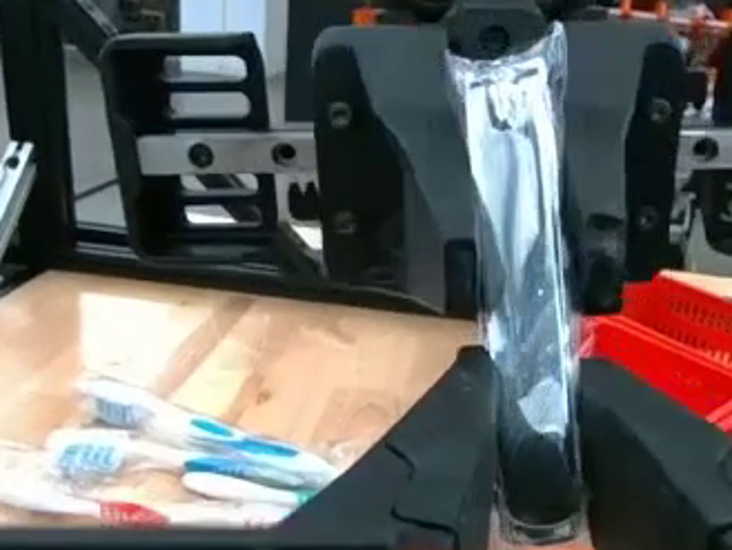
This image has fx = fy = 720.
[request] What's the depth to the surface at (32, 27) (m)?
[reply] 0.565 metres
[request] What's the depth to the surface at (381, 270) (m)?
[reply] 0.169 metres
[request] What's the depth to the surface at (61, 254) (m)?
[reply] 0.642 metres
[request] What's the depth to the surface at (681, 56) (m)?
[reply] 0.146 metres
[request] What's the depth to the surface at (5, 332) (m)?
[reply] 0.535 metres
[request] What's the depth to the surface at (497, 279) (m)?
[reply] 0.095 metres
